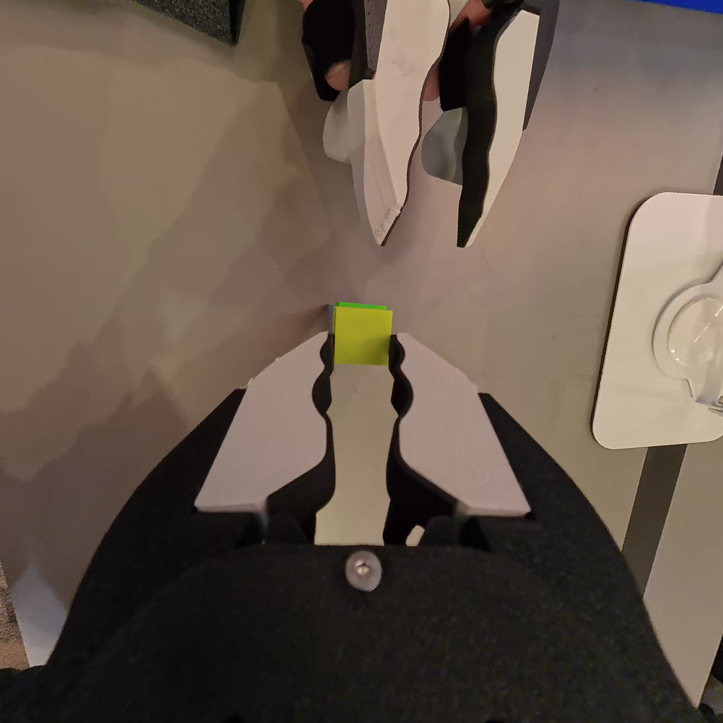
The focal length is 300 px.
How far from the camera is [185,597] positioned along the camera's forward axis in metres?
0.046

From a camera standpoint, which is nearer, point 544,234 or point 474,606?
point 474,606

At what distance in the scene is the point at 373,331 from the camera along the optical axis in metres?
0.135

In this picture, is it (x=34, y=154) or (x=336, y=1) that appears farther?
(x=34, y=154)

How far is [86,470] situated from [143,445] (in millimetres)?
45

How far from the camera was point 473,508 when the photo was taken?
0.062m

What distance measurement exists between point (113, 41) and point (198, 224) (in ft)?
0.346

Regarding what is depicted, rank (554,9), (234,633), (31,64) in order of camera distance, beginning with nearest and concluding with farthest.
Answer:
(234,633), (554,9), (31,64)

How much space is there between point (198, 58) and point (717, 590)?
28.91 inches

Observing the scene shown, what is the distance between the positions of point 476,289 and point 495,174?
0.104 meters

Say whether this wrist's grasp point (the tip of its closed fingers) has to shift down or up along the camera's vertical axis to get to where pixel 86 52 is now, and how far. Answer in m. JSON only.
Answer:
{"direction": "up", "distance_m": 0.171}

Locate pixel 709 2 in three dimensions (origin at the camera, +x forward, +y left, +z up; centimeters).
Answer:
(21.4, -24.6, 25.3)

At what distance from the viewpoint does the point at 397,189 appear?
124 millimetres

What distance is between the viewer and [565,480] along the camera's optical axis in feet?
0.223

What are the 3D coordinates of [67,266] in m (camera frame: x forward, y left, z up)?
(0.199, 0.193, 0.063)

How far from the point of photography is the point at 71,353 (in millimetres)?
211

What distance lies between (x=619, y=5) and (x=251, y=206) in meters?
0.295

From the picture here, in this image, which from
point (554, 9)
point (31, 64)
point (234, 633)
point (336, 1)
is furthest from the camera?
point (31, 64)

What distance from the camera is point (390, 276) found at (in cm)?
23.3

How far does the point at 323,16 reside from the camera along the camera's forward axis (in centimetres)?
11.3

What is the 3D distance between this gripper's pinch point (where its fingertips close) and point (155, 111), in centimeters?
20.0

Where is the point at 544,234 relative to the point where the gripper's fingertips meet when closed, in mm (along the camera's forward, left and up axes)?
(100, -146, 91)

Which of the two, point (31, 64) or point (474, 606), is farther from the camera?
point (31, 64)

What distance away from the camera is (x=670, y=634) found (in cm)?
37.6

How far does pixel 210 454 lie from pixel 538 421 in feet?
0.953

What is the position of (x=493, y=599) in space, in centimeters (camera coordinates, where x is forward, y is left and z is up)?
(4.6, -2.0, -3.6)

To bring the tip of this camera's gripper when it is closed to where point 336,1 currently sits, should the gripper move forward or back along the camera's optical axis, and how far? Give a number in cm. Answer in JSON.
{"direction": "back", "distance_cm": 3.4}
